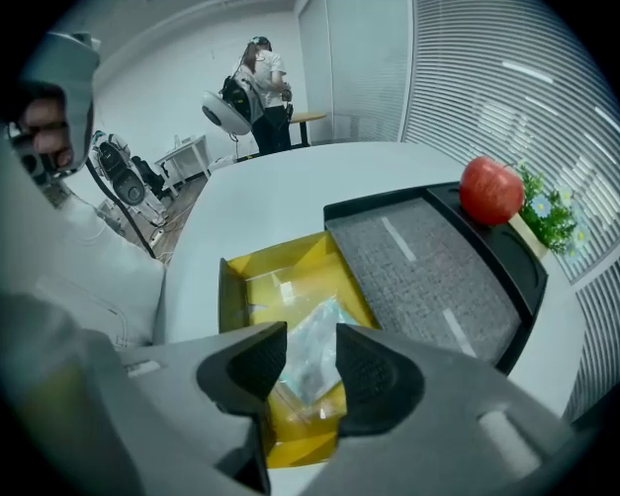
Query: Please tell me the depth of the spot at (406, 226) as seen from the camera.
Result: 14.0 centimeters
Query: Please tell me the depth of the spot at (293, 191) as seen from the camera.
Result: 30.7 centimeters
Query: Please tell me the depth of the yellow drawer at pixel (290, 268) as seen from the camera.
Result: 18.6 centimeters
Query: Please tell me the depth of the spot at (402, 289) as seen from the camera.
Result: 10.3 centimeters
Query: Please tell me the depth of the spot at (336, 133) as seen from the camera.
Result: 155.6 centimeters
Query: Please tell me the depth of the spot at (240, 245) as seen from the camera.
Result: 22.7 centimeters
